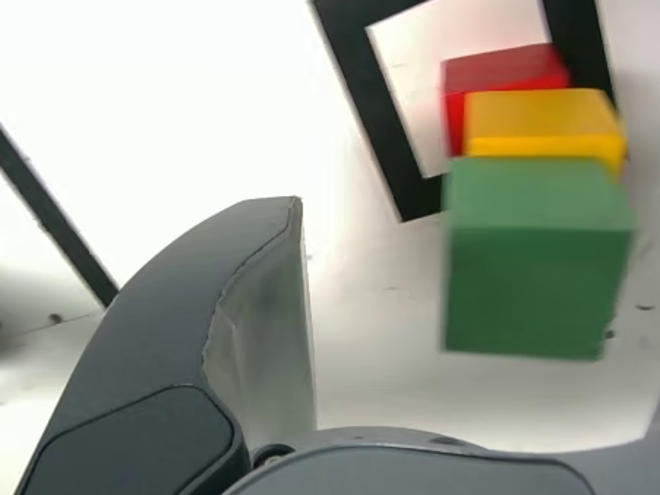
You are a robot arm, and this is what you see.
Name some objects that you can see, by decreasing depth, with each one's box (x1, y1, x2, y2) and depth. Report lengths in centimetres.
1. red block: [442, 44, 569, 157], 19.4 cm
2. yellow block: [464, 89, 626, 177], 15.8 cm

